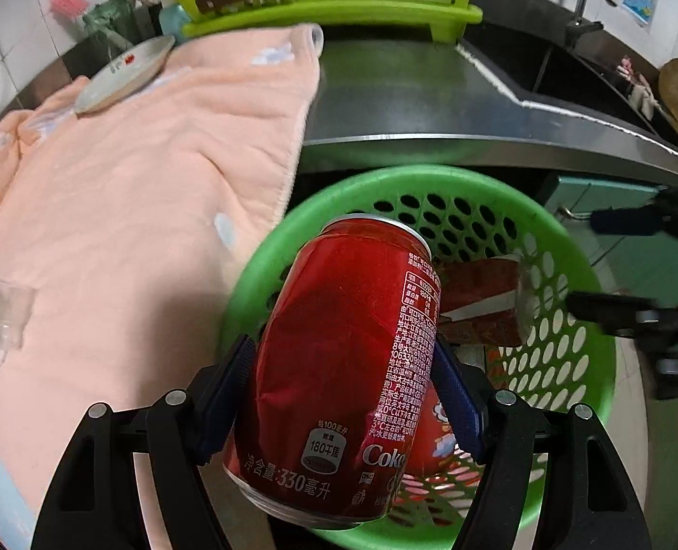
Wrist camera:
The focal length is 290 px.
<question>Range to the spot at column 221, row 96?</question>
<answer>7.9in, roughly.</answer>
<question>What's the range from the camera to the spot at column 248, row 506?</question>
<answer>It's about 4.4in away.</answer>
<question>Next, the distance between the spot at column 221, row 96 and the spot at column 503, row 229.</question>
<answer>About 10.5in apart.</answer>
